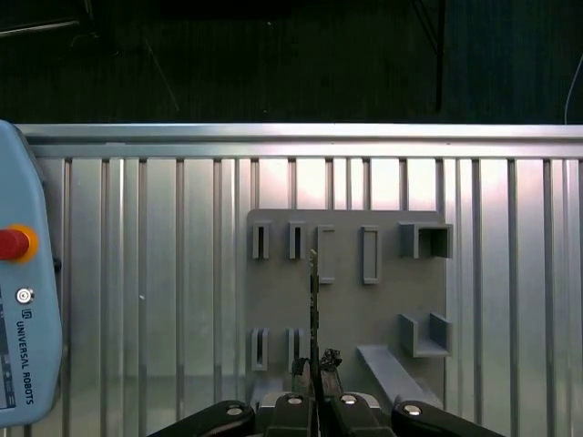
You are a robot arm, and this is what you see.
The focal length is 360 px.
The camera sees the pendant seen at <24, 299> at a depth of 33.9 cm.
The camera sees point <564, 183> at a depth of 39.1 cm.
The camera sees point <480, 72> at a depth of 121.9 cm.
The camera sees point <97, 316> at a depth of 37.6 cm.
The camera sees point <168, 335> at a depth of 37.7 cm.
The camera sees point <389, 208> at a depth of 38.4 cm.
